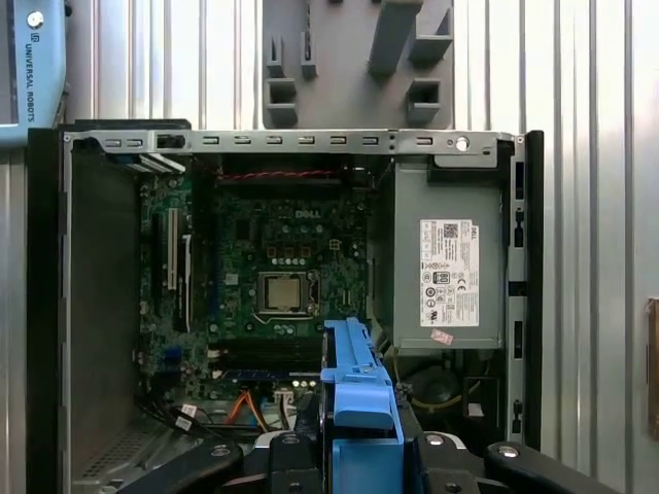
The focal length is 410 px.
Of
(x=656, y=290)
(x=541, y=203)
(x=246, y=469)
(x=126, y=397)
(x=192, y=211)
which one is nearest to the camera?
(x=246, y=469)

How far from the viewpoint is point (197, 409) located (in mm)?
403

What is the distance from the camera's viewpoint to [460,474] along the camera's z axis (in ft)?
0.300

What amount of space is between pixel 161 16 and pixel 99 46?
77 millimetres

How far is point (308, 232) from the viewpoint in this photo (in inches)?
17.15

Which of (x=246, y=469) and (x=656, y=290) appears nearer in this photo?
(x=246, y=469)

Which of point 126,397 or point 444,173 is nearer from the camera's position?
point 444,173

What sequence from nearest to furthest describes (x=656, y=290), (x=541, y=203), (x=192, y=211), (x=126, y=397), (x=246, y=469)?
(x=246, y=469)
(x=541, y=203)
(x=192, y=211)
(x=126, y=397)
(x=656, y=290)

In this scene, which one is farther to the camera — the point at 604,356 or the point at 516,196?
the point at 604,356

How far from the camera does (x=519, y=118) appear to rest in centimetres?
44.9

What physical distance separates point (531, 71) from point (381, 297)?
12.20 inches

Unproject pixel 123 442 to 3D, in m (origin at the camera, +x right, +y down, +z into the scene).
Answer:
(-0.195, 0.180, 0.380)

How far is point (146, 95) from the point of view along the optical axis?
452 millimetres

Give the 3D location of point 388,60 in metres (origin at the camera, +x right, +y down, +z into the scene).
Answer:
(0.061, -0.198, 0.419)

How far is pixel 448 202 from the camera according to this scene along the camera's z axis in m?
0.295

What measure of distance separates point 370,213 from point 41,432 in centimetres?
33.4

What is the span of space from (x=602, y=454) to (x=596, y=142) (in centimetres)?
34.8

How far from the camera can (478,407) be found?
0.980ft

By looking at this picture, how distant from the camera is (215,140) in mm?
280

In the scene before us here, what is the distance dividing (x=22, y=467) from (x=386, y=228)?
0.488 m

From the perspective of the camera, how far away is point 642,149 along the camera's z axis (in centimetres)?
44.7

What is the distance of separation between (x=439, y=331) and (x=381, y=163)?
0.442 ft

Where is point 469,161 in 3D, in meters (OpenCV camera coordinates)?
(0.097, -0.063, 0.283)
